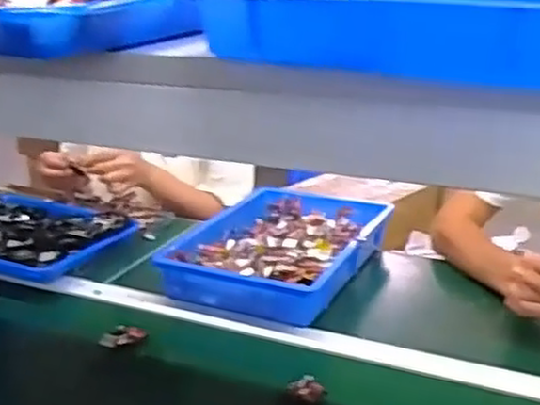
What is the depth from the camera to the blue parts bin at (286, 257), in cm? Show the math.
Edge pixels: (153, 265), (391, 208)
Actual span across the view ~ 37.9 cm
Span in the image = sqrt((391 - 153)**2 + (265 - 208)**2) = 245 px
Focal length ~ 730 px
Distance = focal length * actual span / span in the image = 730 * 37.9 / 245 = 112.9 cm
